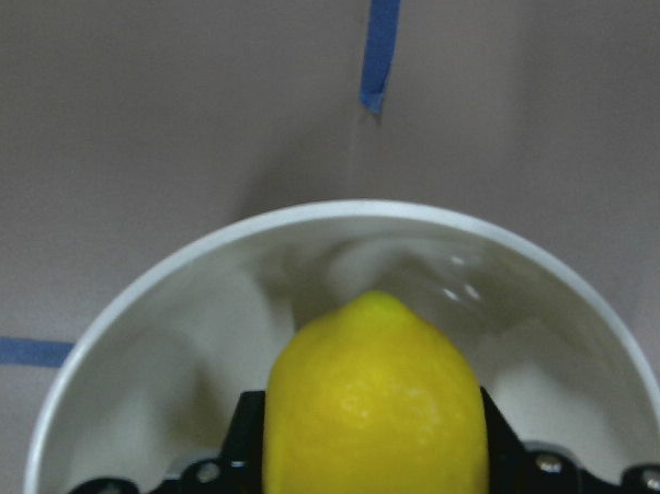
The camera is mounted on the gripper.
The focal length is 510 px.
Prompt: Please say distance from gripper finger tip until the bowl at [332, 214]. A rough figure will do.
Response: About 6 cm

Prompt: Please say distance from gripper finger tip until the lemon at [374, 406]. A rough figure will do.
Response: About 4 cm

